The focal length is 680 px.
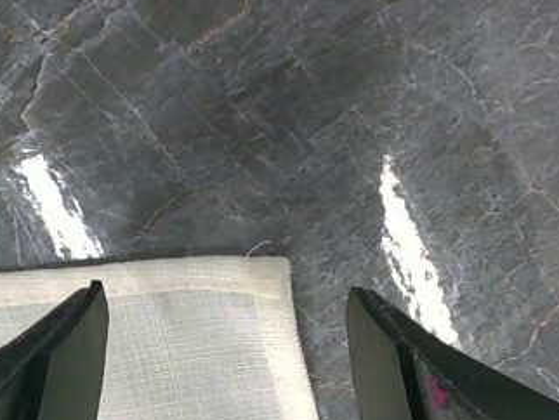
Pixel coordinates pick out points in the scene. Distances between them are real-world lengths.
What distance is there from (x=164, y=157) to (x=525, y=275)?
3.69 inches

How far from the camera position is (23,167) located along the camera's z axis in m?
0.16

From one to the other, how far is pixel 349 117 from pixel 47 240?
79 millimetres

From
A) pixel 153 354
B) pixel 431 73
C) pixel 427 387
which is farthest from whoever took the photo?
pixel 153 354

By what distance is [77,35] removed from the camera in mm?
148

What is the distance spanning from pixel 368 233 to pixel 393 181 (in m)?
0.01

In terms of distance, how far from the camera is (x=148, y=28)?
14.8 centimetres

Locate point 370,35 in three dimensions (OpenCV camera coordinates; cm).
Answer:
(2.0, -3.8, 15.1)

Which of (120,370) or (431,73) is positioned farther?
(120,370)

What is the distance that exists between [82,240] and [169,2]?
0.06 metres

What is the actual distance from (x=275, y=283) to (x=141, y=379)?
0.05 meters

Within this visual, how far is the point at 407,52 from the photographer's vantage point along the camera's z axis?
0.501 ft

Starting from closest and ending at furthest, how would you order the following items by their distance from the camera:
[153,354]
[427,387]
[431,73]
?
1. [427,387]
2. [431,73]
3. [153,354]

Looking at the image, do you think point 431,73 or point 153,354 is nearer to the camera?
point 431,73

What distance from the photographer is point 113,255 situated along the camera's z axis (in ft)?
0.55

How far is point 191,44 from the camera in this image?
0.15 meters

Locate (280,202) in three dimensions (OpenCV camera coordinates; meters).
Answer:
(0.000, -0.002, 0.164)

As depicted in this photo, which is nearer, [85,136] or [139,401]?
[85,136]

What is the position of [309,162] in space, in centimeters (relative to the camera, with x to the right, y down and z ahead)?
(0.7, -1.1, 16.1)

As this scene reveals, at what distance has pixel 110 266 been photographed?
16.7 cm

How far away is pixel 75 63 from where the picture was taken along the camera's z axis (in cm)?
15.0

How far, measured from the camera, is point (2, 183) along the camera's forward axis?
0.16 m
